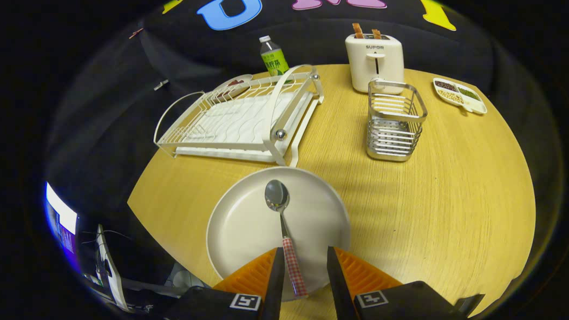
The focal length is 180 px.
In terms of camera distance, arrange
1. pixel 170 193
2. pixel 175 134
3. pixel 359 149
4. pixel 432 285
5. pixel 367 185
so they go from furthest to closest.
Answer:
pixel 175 134 > pixel 170 193 > pixel 359 149 > pixel 367 185 > pixel 432 285

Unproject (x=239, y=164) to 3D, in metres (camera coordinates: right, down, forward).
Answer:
(-0.090, 0.008, 0.344)

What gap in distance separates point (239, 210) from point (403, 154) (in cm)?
26.3

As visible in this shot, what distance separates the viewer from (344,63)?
588 mm

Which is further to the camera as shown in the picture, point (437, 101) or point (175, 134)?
point (175, 134)

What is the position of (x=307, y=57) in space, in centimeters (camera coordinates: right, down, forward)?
(7.7, -50.2, 62.4)

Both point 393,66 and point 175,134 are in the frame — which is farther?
point 175,134

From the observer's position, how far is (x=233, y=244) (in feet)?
0.734

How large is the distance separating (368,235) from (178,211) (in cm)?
37.0

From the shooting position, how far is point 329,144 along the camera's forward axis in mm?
297

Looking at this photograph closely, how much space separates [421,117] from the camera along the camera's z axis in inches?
5.86

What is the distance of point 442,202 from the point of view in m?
0.158

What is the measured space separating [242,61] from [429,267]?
100.3 centimetres

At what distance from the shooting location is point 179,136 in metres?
0.505

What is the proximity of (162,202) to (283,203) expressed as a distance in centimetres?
35.0

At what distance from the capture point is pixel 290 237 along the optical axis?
20.7cm

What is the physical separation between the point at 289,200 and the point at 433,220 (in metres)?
0.200

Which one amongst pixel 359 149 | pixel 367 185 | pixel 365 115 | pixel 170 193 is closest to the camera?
pixel 367 185

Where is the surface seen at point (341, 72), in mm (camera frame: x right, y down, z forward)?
(171, -333, 488)

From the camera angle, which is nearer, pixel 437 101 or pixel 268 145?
pixel 268 145

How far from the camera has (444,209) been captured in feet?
0.492

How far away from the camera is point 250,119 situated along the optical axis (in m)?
0.422

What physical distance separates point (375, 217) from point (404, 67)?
2.330ft
